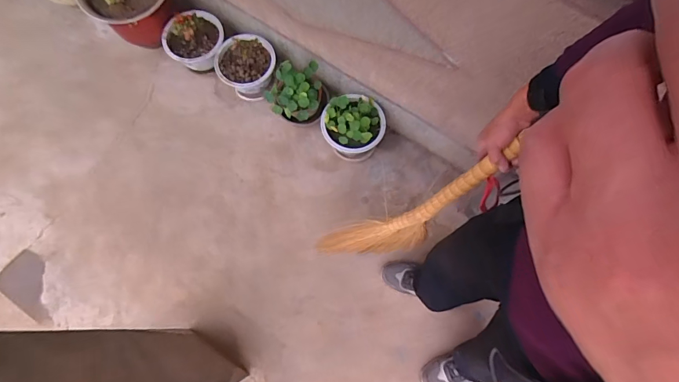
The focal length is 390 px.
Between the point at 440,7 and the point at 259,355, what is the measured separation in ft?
3.779

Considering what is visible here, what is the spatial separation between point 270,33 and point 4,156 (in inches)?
43.64

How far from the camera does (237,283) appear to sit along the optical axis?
1.302 m

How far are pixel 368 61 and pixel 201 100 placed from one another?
0.689 meters

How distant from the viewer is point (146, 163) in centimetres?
145.8

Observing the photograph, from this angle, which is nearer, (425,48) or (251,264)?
(425,48)

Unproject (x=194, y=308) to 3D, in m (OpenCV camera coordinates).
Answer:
(-0.484, 0.394, 1.302)

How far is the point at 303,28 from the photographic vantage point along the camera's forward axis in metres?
1.311

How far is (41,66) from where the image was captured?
5.014 ft

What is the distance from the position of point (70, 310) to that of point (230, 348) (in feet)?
1.747

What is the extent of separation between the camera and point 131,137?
1.490 meters

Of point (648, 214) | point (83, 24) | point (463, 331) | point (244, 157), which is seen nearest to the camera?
point (648, 214)

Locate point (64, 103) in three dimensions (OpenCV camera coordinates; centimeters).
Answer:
(-101.1, -32.2, 143.3)

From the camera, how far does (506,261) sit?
55.9 cm

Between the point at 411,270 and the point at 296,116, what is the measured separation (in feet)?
2.210

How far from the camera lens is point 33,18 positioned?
1.527 meters

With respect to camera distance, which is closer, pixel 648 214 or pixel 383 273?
pixel 648 214

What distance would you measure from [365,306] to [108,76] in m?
1.296

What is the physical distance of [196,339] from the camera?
3.876 ft

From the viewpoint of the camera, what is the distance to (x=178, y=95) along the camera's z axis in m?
1.515

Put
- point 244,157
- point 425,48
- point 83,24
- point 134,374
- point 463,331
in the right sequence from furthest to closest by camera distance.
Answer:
point 83,24 > point 244,157 > point 463,331 > point 425,48 > point 134,374

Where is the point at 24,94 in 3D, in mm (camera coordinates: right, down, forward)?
(-1217, -373, 1505)

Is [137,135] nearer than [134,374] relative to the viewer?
No
